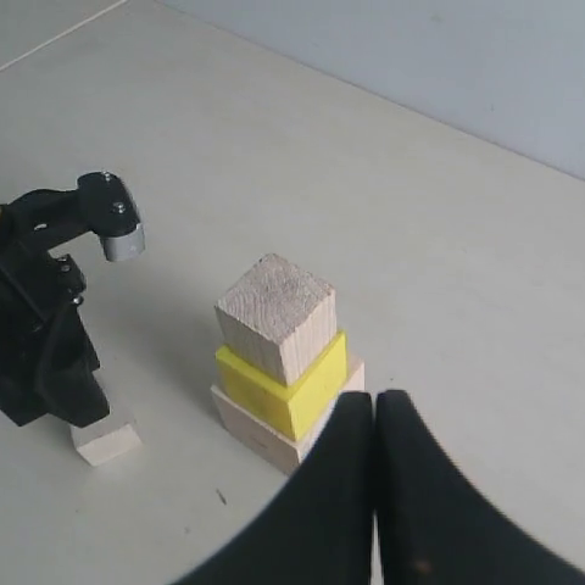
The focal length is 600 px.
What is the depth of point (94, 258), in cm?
61.0
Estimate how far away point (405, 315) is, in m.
0.564
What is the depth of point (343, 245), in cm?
61.7
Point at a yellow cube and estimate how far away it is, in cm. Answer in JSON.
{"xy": [290, 408], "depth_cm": 36.5}
